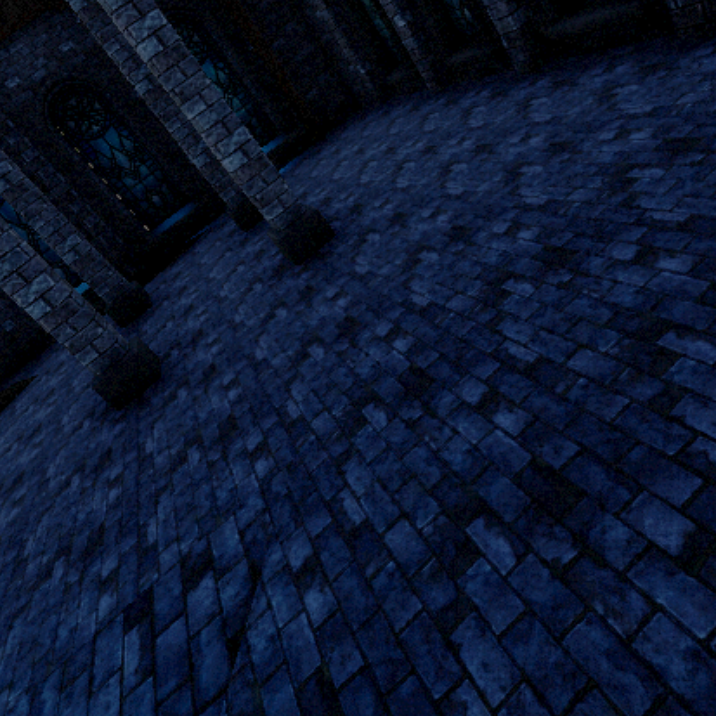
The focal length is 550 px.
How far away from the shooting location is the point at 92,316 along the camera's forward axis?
23.5ft

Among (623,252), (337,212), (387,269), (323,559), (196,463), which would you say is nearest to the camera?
(323,559)

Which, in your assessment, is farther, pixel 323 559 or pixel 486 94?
pixel 486 94

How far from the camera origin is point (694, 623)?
2.17 m

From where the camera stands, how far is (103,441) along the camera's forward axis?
7108mm

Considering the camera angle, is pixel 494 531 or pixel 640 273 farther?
pixel 640 273

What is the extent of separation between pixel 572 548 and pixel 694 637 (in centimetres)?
57

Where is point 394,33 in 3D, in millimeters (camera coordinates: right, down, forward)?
(773, -6902, 10936)

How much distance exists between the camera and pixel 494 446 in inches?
131

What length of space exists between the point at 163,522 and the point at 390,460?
2243 mm

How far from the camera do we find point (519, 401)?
3.46m

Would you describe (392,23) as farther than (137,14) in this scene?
Yes

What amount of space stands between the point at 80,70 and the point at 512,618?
14.4 metres

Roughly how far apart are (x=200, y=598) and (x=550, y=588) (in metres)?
2.41

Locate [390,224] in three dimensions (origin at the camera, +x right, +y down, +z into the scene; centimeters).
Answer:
(42, -173, 689)

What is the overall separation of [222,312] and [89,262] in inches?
159

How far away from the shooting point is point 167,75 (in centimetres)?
643

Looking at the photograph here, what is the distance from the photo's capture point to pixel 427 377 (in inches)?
165

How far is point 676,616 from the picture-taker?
2.22 meters

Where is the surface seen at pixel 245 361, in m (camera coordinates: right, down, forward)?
(-1.27, 0.00, 6.37)

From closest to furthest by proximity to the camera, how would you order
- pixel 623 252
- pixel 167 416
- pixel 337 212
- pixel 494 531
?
pixel 494 531, pixel 623 252, pixel 167 416, pixel 337 212

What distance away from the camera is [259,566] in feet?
12.7

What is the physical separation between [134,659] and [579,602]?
2926 millimetres
